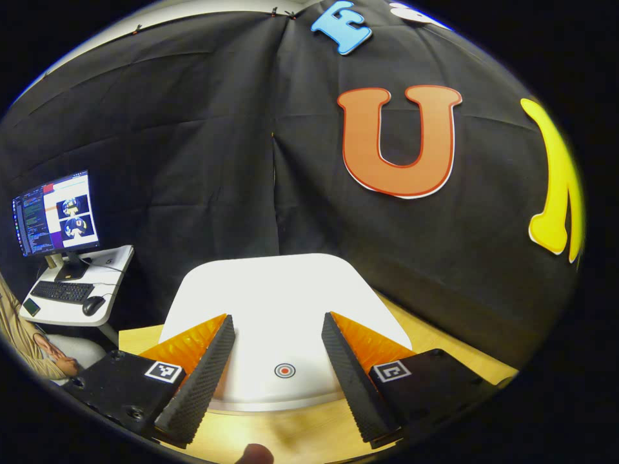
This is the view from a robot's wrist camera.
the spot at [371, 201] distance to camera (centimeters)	44.2
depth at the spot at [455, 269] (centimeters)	31.4
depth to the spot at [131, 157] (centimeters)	48.6
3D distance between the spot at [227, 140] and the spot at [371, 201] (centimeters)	51.5
